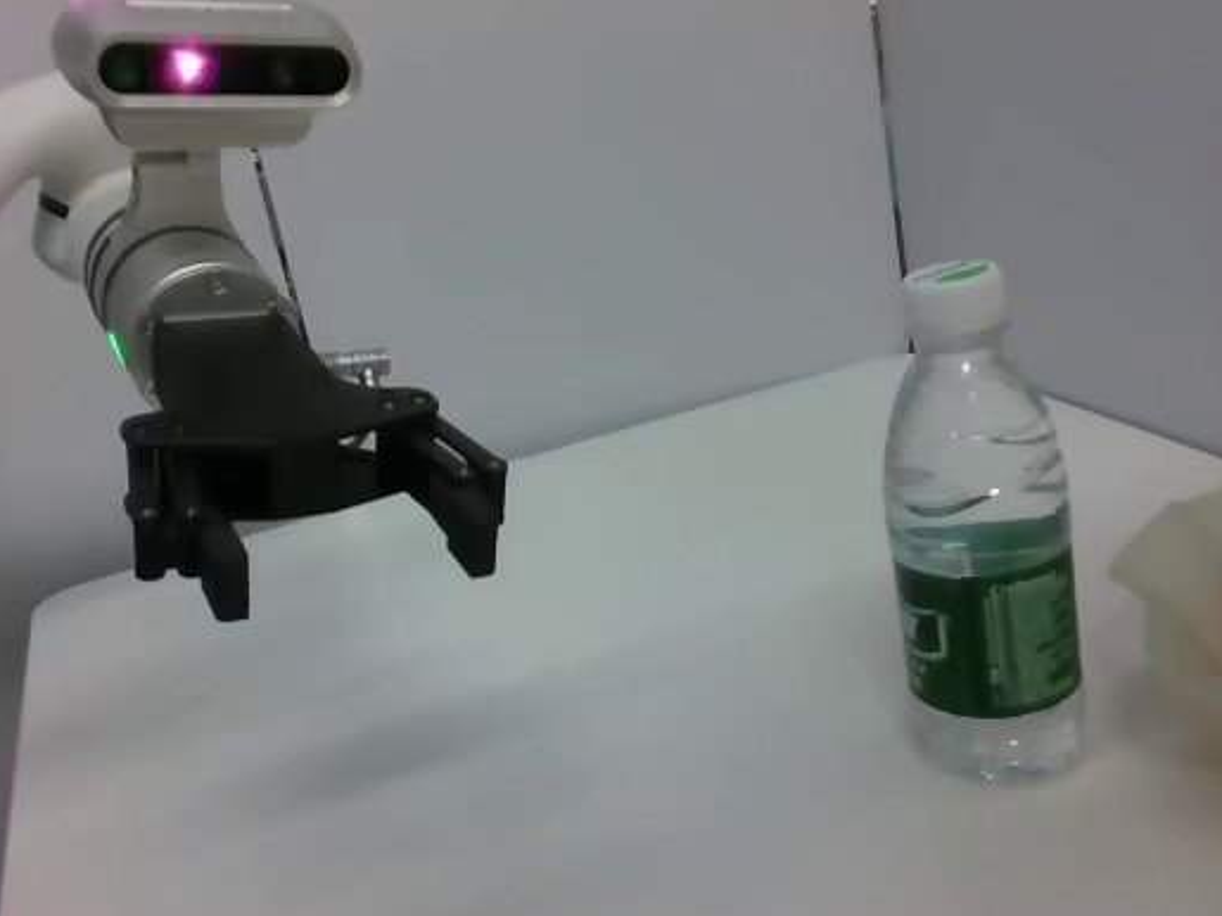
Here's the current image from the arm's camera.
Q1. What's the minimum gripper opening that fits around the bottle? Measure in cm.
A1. 5.6 cm.

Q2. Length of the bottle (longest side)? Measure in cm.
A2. 17.7 cm.

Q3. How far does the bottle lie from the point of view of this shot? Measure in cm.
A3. 46.4 cm.

